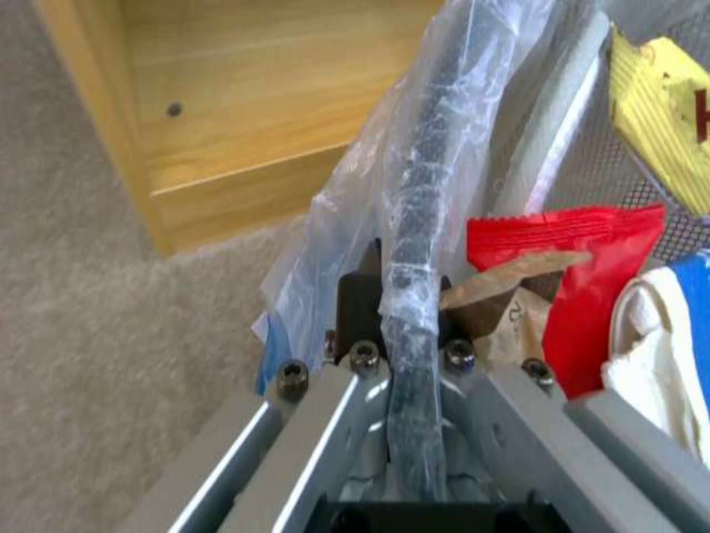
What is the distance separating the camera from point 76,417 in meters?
0.331

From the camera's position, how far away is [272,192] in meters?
0.383

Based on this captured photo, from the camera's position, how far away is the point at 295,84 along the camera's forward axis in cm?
38.8

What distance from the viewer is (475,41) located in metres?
0.104

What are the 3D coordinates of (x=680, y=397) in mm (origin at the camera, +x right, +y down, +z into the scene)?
(83, 25, 92)

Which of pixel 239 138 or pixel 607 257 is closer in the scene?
pixel 607 257

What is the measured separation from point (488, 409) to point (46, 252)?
45.7 centimetres

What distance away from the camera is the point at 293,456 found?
6.9 centimetres

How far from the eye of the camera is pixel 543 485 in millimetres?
68

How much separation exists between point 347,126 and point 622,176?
28.2cm

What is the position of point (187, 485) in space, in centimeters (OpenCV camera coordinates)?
(-3.0, 2.9, 6.5)

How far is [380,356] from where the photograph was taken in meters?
0.103

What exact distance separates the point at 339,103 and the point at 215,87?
12.7 centimetres

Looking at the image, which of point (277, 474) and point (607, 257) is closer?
point (277, 474)

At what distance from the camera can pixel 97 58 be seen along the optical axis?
0.229m

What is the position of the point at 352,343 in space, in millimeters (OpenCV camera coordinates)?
(-1, 16, 108)

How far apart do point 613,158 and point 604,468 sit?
0.105 metres

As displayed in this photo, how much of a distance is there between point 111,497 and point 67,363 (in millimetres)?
106

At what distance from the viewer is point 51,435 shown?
324 mm

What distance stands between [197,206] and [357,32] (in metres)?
0.239

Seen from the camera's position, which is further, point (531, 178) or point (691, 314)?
point (531, 178)

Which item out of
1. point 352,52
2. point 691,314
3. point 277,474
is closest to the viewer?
point 277,474

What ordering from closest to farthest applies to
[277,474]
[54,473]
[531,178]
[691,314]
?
[277,474] → [691,314] → [531,178] → [54,473]
